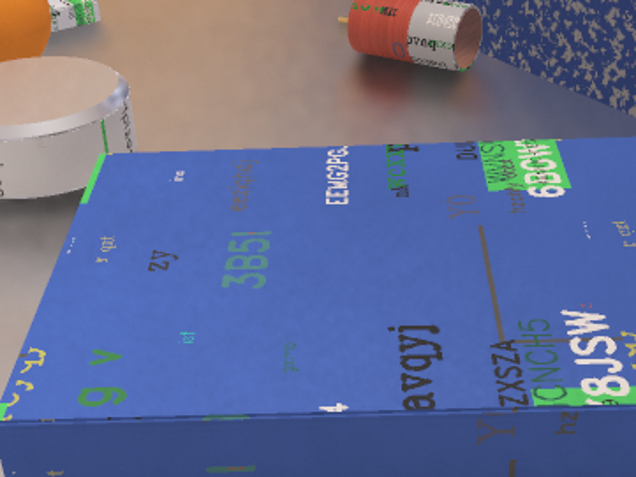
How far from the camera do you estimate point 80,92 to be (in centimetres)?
52.0

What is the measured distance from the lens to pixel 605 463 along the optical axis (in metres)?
0.324

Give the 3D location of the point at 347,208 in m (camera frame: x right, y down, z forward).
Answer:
(0.010, -0.010, 0.419)

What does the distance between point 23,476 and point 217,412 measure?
0.190 feet

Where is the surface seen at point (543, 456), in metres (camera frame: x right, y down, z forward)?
(0.061, 0.059, 0.323)

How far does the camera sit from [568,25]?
109.9 centimetres

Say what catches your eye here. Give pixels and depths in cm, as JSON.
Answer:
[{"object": "can", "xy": [30, 127], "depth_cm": 49.3}, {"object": "book", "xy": [443, 335], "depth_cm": 34.8}, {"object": "battery", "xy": [414, 29], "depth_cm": 60.5}]

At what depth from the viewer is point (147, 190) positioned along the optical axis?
0.438 m

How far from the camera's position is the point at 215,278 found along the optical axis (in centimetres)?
38.1

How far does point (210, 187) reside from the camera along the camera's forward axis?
1.436 feet

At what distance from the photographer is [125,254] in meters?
0.398

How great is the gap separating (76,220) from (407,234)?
4.51 inches

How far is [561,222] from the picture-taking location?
0.403m
